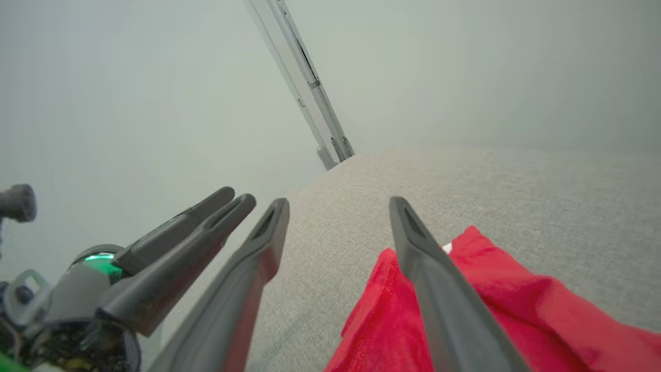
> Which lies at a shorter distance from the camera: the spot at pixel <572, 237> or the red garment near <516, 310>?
red garment near <516, 310>
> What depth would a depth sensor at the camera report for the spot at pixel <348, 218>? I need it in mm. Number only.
331
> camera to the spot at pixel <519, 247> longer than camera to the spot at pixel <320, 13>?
nope
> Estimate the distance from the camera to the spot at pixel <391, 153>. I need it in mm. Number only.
457
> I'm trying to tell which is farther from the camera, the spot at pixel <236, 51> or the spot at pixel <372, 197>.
spot at pixel <236, 51>
